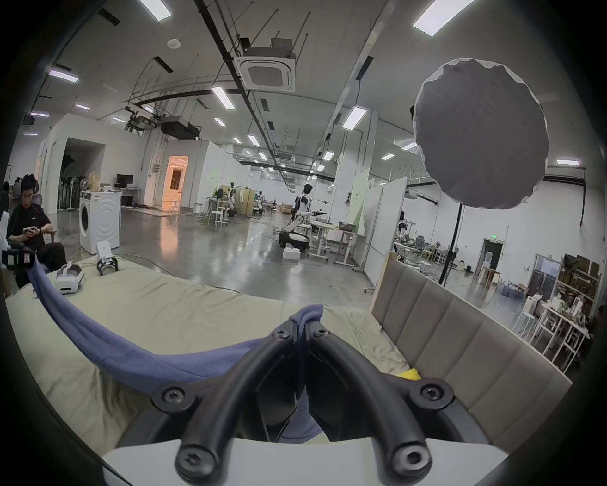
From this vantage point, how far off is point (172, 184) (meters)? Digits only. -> 5.7
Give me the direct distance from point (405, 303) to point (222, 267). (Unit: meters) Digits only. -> 2.3
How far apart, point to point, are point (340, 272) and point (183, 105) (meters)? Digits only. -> 7.8
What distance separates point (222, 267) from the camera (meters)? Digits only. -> 2.4
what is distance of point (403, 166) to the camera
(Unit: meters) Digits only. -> 6.8
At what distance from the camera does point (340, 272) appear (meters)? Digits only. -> 3.2
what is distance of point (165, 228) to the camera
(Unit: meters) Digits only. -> 3.5
